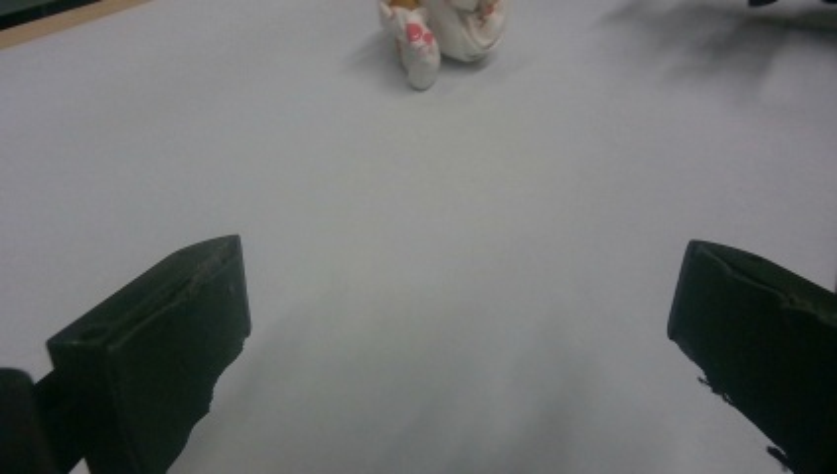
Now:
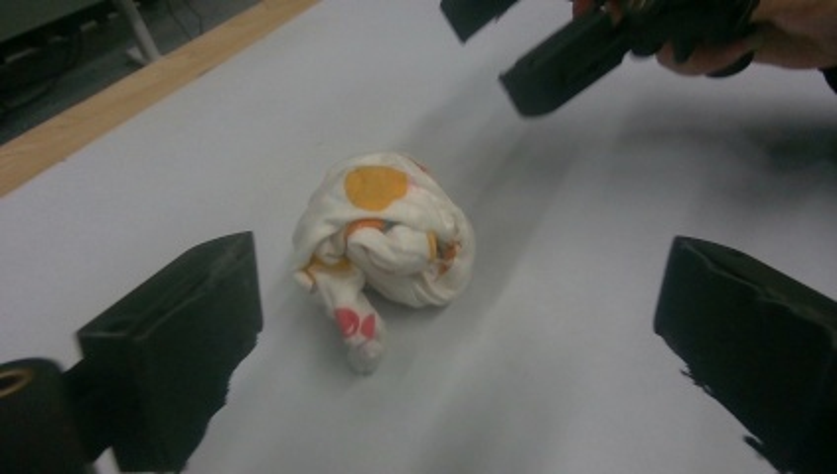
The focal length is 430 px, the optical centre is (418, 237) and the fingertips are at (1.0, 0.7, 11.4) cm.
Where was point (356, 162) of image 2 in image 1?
out of view
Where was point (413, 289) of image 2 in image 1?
[460, 33]
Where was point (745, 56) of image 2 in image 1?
out of view
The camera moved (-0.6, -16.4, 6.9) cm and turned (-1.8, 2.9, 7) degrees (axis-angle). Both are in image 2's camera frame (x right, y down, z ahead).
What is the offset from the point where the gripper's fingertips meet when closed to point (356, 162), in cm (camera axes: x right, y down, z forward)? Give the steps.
Match in image 1: out of view, so can't triangulate
Depth by eye ≈ 19.8 cm
Right of the camera = (x − centre x) × depth ÷ focal length = (356 − 418) × 19.8 ÷ 430 = -2.9 cm
Down from the camera = (y − centre y) × depth ÷ focal length = (162 − 237) × 19.8 ÷ 430 = -3.5 cm
From the fingertips = (right, down, depth) − fingertips = (-2.9, -3.5, 19.8) − (1.0, 0.7, 11.4) = (-3.9, -4.2, 8.4) cm
If I closed now, would that point be between the fingertips? no
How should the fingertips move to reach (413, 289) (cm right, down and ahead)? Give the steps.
Match in image 1: (460, 33)
Lens distortion: small
Without the rotation = (460, 33) rotated by (1.8, -2.9, -7) degrees = (412, 14)
Disparity in y = 14 − 289 = -275 px
Pixels from centre = 14 − 237 = -223 px
Depth = (focal length × move down − pixels from centre × move ahead) ÷ disparity = (430 × (-16.4) − (-223) × 6.9) ÷ (-275) = (-7052 − (-1538.7)) ÷ (-275) = -5513.3 ÷ (-275) = 20.0 cm
Right of the camera = (x − centre x) × depth ÷ focal length = (413 − 418) × 20.0 ÷ 430 = -0.2 cm
Down from the camera = (y − centre y) × depth ÷ focal length = (289 − 237) × 20.0 ÷ 430 = 2.4 cm
From the fingertips = (right, down, depth) − fingertips = (-0.2, 2.4, 20.0) − (1.0, 0.7, 11.4) = (-1.2, 1.7, 8.6) cm
If I closed now, would that point be between the fingertips? no
